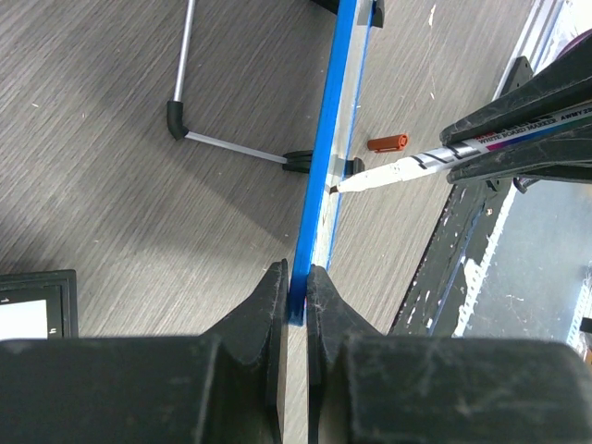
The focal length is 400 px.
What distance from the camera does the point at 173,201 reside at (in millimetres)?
280

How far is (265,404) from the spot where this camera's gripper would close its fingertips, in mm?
96

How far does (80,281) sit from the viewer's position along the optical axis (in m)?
0.247

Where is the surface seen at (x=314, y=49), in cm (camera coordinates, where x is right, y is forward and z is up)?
(1.6, 34.9, 15.1)

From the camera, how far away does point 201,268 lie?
11.62 inches

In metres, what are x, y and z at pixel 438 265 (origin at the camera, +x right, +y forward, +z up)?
(0.170, 0.473, -0.051)

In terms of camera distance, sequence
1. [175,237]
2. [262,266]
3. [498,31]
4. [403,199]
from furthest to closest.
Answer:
[498,31] → [403,199] → [262,266] → [175,237]

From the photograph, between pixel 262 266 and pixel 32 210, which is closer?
pixel 32 210

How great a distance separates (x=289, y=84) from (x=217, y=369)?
0.326 m

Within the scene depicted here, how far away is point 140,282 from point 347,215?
19.6cm

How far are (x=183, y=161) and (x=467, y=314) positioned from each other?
413 mm

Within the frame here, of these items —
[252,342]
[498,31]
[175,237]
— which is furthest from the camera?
[498,31]

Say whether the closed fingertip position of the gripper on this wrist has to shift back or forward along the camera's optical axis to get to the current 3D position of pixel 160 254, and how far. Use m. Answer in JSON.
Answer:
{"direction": "forward", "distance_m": 0.127}

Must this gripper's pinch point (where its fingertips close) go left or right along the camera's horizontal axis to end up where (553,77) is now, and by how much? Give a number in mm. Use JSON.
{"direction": "right", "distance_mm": 88}

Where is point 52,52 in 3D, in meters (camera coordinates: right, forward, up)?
(-0.143, 0.234, 0.099)

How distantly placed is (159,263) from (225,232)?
2.11 inches

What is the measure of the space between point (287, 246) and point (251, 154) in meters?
0.083

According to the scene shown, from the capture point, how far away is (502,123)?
15.6 cm

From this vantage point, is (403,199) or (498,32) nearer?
(403,199)

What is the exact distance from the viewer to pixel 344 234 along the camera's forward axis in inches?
14.95

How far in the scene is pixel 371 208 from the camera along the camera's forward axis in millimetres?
401

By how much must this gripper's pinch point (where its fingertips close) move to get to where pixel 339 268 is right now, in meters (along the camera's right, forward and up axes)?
(0.042, 0.229, -0.025)

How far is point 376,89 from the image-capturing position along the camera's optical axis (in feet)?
1.305

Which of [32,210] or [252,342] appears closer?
[252,342]

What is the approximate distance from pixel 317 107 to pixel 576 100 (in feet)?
0.767

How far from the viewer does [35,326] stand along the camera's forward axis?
0.217 metres

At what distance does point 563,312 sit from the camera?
708mm
